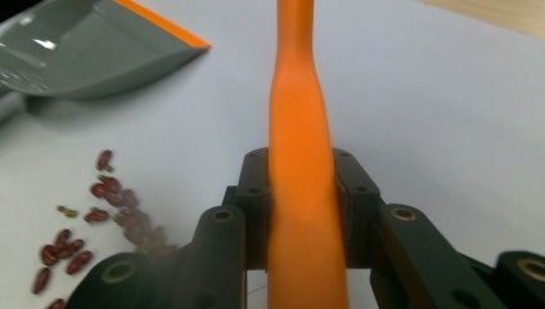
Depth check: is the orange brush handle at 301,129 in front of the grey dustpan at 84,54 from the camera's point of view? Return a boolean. true
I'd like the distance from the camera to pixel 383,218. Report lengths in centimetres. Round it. I'd say 7 cm.
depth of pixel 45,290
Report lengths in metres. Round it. Depth: 0.17 m.
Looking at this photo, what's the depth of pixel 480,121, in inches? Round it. Close to 7 in.
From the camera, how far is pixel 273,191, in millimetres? Around 83 mm.
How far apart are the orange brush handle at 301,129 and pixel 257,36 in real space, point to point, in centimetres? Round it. The distance is about 22 cm.
